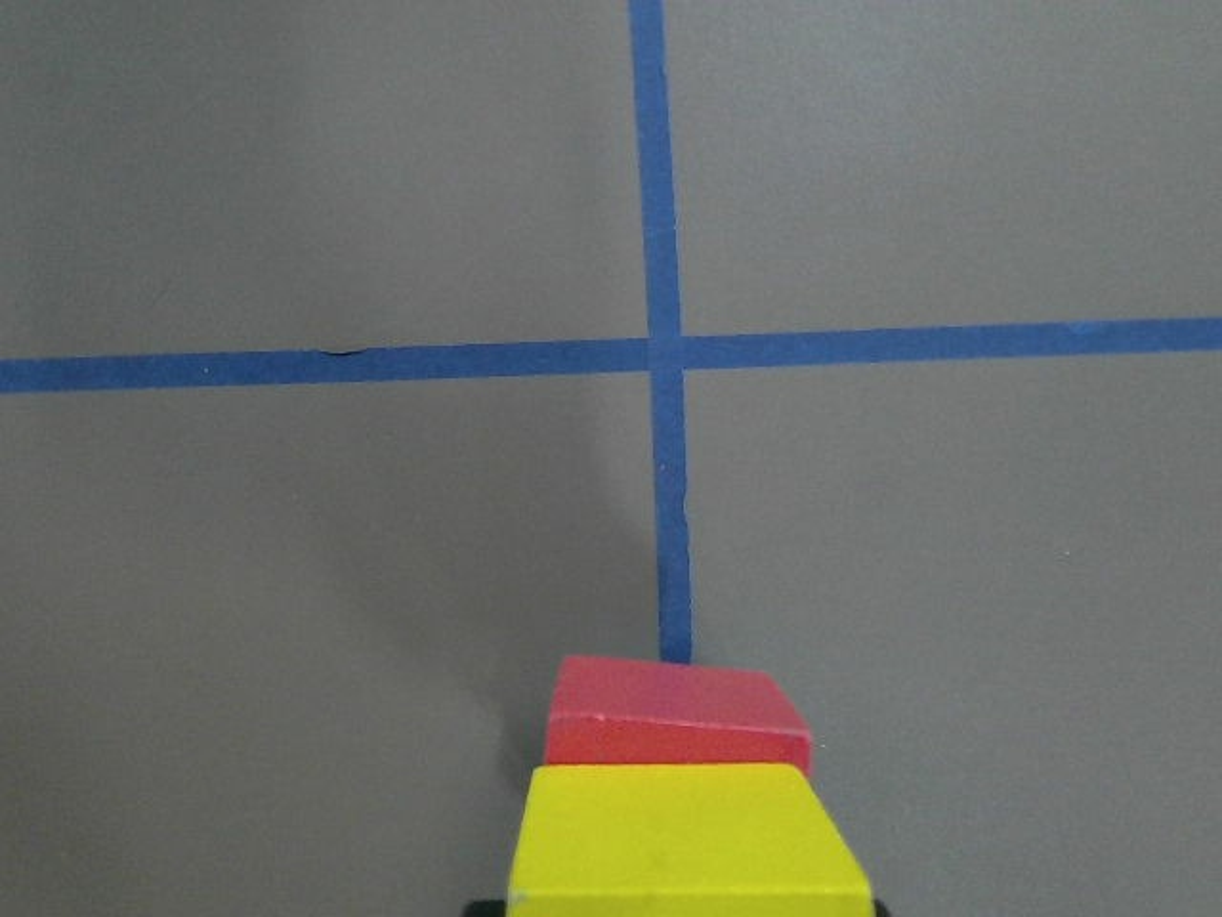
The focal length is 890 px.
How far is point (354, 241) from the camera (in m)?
0.26
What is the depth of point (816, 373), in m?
0.27
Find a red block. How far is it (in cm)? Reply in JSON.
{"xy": [621, 711], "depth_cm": 19.0}
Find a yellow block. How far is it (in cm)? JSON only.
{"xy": [621, 839], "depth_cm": 15.3}
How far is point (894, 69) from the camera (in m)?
0.26
